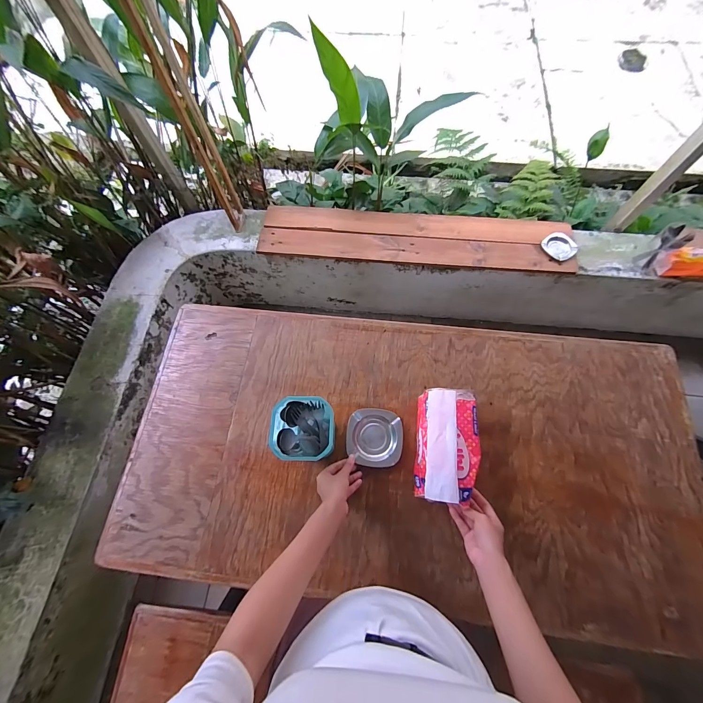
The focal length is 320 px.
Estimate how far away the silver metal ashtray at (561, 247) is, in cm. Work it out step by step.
Edges: (548, 234), (570, 259)
Real size ≈ 12.5 cm
Size in pixels = sqrt((570 - 548)^2 + (259 - 234)^2) = 33 px
Depth = focal length * real size / size in pixels = 320 * 12.5 / 33 = 121.2 cm
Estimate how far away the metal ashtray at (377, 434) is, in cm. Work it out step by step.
Edges: (374, 408), (374, 468)
Real size ≈ 12.3 cm
Size in pixels = 468 - 408 = 60 px
Depth = focal length * real size / size in pixels = 320 * 12.3 / 60 = 65.6 cm
